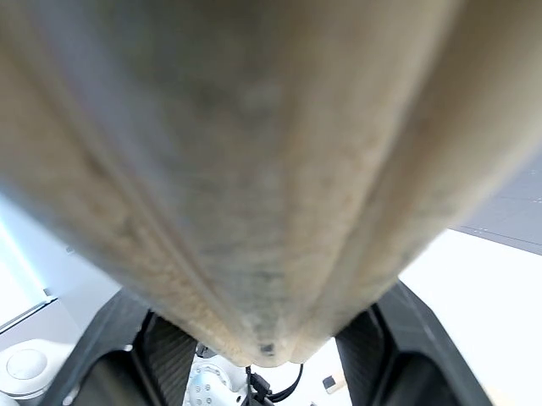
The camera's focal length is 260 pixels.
Looking through the camera, the spot at (x=166, y=187) is about four centimetres away.
As the crow flies, the spot at (x=186, y=347) to the spot at (x=383, y=255) is six centimetres.
Along the optical axis, the spot at (x=534, y=305) lies beyond the spot at (x=186, y=347) by thirty centimetres.
From the camera's viewpoint, the farther of the spot at (x=383, y=255) and the spot at (x=526, y=253) is the spot at (x=526, y=253).
The camera is separated from the spot at (x=483, y=359) by thirty-four centimetres.
Measured from the camera, the spot at (x=522, y=275) is forty-three centimetres away.
The spot at (x=166, y=187) and the spot at (x=534, y=305) are fifty-four centimetres apart.
